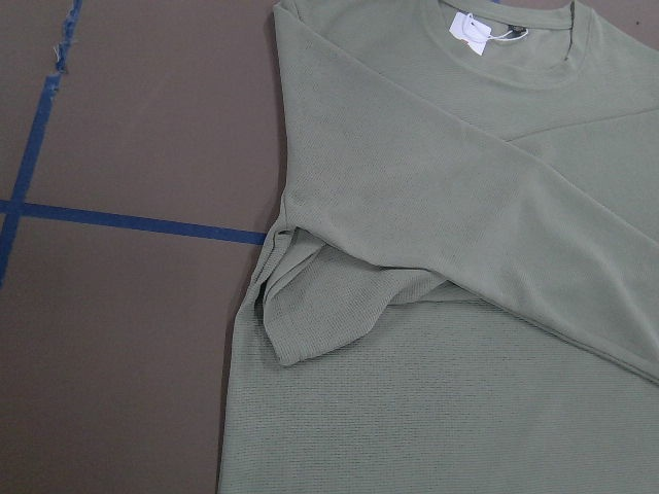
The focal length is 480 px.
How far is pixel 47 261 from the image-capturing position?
33.7 cm

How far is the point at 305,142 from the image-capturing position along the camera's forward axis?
1.344ft

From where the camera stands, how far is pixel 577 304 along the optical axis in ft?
1.375

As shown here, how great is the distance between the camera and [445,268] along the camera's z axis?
39.4 cm

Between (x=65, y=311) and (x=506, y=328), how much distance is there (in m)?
0.338

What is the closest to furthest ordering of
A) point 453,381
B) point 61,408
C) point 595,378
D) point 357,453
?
point 61,408, point 357,453, point 453,381, point 595,378

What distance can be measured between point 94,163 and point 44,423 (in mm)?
188

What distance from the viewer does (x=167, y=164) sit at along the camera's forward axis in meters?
0.378

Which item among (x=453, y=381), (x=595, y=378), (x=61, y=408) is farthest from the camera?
(x=595, y=378)

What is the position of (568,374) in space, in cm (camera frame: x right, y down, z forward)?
(20.0, 10.4, 40.1)

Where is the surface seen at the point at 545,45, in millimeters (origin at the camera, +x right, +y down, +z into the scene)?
(230, -218, 510)

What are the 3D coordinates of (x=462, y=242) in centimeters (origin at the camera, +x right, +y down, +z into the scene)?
(11.4, -0.6, 41.0)

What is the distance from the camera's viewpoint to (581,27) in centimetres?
52.9

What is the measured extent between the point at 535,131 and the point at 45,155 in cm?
43.3

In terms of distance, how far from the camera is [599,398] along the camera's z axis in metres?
0.400

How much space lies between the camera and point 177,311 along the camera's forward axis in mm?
347

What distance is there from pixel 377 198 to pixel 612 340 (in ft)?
0.786

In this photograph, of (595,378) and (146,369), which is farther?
(595,378)

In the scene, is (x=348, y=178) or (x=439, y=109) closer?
(x=348, y=178)

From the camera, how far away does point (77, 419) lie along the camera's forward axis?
12.33 inches

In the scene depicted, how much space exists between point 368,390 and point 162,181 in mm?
225

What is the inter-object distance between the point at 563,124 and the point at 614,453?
308 millimetres

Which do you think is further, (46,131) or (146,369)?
(46,131)
